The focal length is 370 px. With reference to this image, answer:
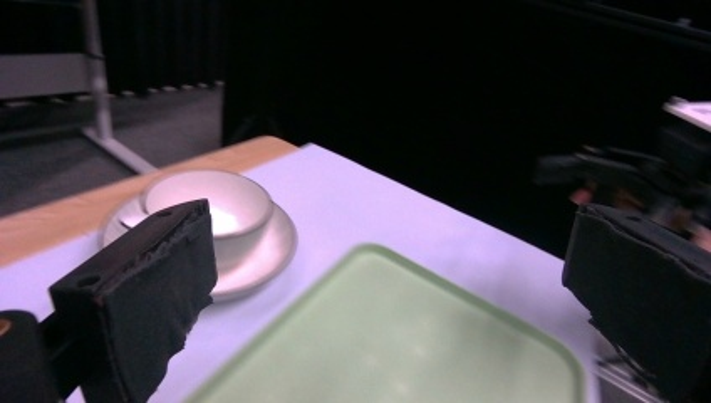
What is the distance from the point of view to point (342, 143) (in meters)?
1.424

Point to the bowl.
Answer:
(213, 202)

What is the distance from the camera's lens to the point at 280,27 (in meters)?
1.391

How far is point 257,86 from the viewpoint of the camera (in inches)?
58.89

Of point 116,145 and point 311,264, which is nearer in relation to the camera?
point 311,264

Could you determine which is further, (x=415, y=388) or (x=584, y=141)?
(x=584, y=141)

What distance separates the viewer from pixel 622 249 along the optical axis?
0.076m

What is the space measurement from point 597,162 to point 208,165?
0.516 meters

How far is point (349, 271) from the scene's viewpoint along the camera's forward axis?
16.14 inches

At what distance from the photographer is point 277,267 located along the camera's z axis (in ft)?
1.173

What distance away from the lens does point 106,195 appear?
0.457m

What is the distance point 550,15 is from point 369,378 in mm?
1035

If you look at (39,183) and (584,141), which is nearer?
(584,141)

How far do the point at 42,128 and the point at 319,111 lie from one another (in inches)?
53.59

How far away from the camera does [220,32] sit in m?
2.435

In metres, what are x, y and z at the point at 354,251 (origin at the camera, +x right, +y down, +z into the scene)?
(-0.001, 0.058, 0.429)

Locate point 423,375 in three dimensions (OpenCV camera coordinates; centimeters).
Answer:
(6.0, 15.2, 31.9)

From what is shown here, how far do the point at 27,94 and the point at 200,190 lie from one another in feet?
5.280
